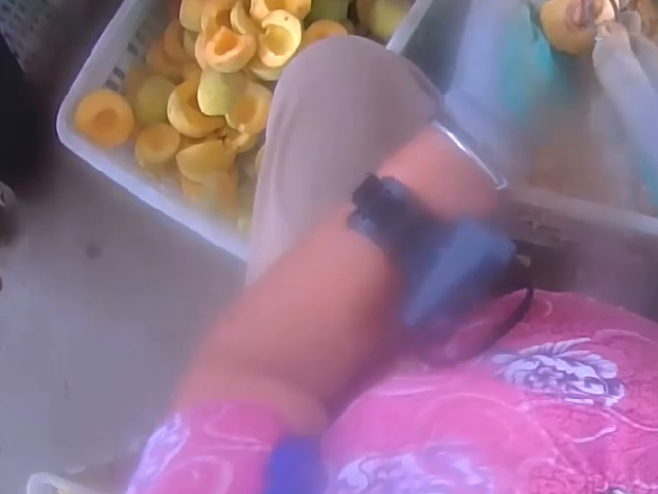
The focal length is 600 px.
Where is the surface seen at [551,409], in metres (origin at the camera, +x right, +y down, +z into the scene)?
(0.103, 0.078, 0.261)

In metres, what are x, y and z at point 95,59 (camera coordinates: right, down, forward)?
(-0.300, -0.225, 0.682)

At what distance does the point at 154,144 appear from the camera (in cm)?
71.1

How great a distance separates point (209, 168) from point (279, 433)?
43.3cm

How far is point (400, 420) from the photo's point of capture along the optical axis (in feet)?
0.80

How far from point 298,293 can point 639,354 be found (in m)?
0.20

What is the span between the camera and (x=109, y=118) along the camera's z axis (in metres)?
0.68

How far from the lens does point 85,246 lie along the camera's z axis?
96.8 centimetres

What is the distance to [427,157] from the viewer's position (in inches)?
13.96

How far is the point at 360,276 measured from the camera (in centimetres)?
32.7

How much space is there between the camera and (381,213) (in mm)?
333

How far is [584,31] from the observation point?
1.083 feet

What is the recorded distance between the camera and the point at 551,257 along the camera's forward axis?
0.80 metres

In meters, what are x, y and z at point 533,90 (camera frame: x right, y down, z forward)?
(0.114, -0.090, 0.319)
